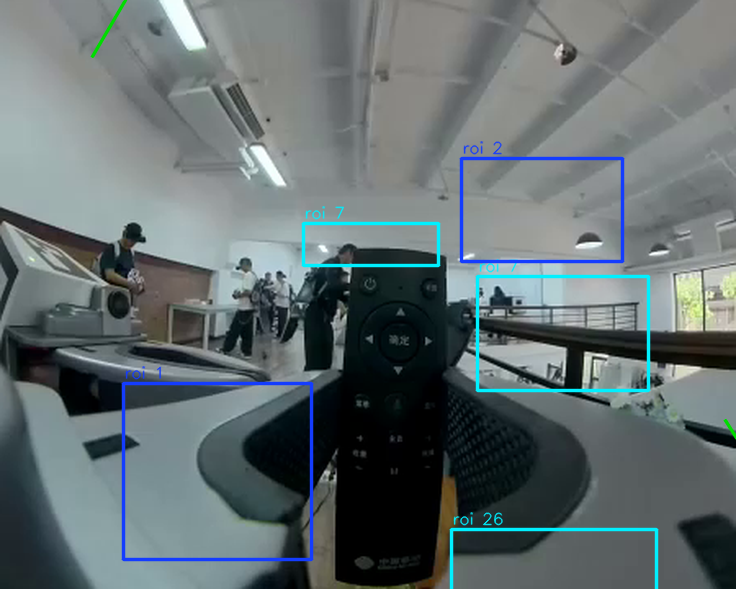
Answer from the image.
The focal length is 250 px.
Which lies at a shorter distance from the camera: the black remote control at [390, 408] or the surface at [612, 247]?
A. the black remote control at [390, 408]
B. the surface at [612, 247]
A

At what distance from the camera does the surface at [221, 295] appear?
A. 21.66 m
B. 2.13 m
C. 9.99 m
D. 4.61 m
D

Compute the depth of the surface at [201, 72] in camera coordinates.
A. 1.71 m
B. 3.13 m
A

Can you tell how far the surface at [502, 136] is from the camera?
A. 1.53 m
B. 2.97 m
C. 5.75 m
B

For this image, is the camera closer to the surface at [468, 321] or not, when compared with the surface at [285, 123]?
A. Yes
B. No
A

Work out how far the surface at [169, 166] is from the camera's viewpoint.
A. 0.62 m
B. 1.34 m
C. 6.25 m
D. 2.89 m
D

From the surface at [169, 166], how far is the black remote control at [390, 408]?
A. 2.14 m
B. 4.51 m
B

